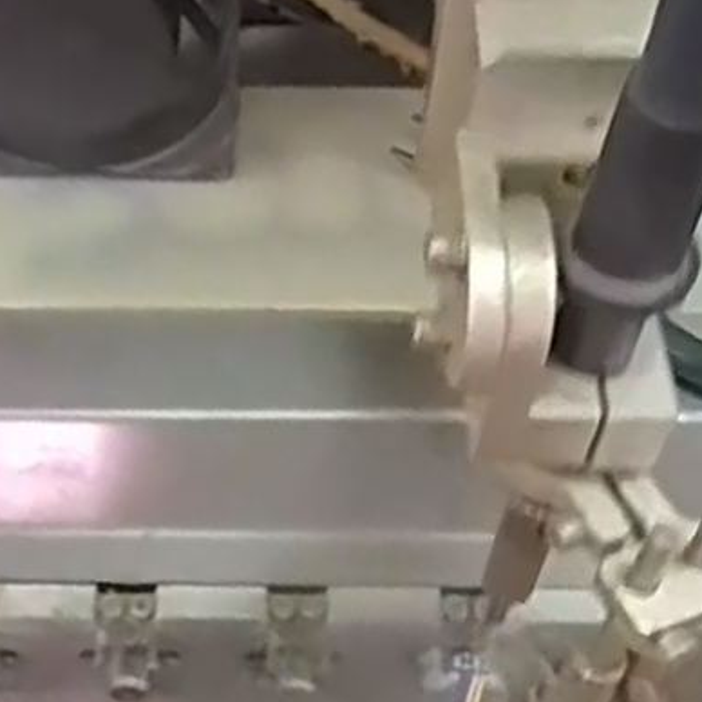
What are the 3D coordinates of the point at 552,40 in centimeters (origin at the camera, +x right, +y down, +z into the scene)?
(3.1, -4.8, 21.2)

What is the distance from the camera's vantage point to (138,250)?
0.368 meters

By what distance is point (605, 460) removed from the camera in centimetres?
23.6

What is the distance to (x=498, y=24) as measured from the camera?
0.705 feet

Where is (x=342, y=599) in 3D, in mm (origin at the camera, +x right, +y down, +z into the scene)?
(-2, 65, 334)

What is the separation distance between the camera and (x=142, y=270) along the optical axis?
1.196 ft

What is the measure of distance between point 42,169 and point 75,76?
4.3 centimetres

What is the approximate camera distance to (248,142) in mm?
391

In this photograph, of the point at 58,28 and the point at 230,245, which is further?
the point at 230,245

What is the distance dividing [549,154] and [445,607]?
0.155 meters

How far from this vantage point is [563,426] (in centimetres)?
22.5

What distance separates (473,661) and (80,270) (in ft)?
0.498

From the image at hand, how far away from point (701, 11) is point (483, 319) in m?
0.054

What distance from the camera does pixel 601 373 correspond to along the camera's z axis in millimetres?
227

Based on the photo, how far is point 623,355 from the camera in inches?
8.98

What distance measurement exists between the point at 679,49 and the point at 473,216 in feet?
0.141

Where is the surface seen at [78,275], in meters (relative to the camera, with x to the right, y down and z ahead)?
(-0.077, -0.021, 0.361)

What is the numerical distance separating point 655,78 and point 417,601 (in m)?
0.185

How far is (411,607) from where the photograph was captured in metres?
0.335

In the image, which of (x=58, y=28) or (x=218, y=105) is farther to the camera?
(x=218, y=105)
